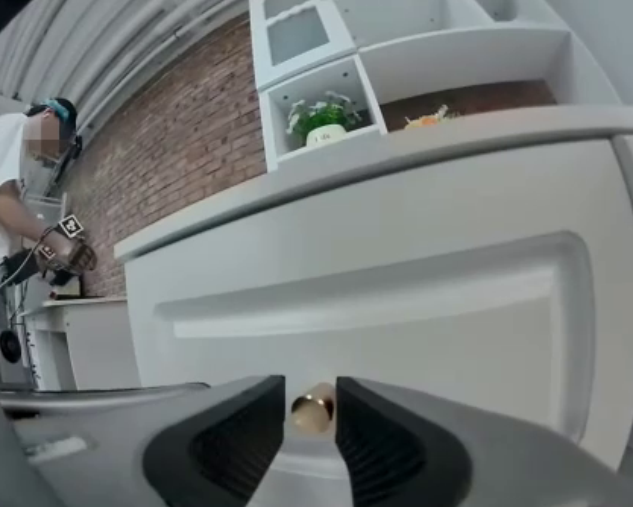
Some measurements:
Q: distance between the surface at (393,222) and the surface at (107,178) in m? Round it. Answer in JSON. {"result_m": 2.23}
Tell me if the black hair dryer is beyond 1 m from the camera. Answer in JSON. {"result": null}
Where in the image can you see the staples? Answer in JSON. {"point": null}
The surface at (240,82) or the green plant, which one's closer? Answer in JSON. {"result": "green plant"}
